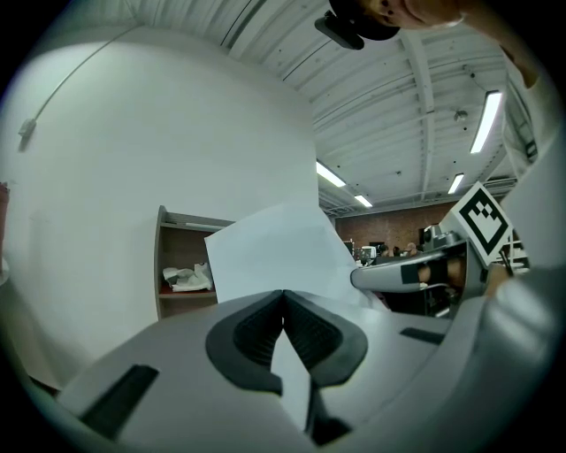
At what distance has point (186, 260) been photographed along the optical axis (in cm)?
44.6

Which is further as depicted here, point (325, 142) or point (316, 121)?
point (325, 142)

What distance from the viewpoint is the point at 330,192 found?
377.0cm

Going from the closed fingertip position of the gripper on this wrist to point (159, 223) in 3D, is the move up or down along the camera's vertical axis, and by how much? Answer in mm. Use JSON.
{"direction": "up", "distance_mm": 63}

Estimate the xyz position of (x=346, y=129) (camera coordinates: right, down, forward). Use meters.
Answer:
(0.939, -1.452, 1.626)

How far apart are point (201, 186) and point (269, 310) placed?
600mm

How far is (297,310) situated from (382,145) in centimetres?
280.0

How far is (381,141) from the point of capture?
168.5 centimetres

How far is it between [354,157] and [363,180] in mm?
1018

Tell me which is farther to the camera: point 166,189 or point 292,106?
point 292,106

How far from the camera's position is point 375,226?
4.387m

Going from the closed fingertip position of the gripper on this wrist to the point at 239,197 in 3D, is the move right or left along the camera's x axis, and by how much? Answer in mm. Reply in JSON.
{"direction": "left", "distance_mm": 224}

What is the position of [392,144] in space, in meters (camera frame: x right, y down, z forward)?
(1.862, -1.406, 1.690)

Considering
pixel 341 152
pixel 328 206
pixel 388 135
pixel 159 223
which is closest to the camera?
pixel 159 223

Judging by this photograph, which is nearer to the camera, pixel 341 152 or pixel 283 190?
pixel 283 190

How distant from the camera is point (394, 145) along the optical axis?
1688 mm

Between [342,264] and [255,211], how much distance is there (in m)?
0.578

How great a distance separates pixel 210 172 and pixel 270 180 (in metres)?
0.340

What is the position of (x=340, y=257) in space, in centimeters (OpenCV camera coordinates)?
(7.6, 4.0, 16.5)

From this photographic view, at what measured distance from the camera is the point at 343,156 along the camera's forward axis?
2.248 m

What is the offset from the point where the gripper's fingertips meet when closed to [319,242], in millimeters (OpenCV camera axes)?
(40, -32, 61)

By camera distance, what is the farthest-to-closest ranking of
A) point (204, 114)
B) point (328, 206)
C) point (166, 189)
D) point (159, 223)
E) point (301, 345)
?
point (328, 206), point (204, 114), point (166, 189), point (159, 223), point (301, 345)

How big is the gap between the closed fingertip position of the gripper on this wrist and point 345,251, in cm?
9.8

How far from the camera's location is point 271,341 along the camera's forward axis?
8.7 centimetres

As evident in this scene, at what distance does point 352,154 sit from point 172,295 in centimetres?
291.8

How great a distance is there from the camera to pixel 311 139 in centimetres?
114.2

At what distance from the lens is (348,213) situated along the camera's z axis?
4.802 m
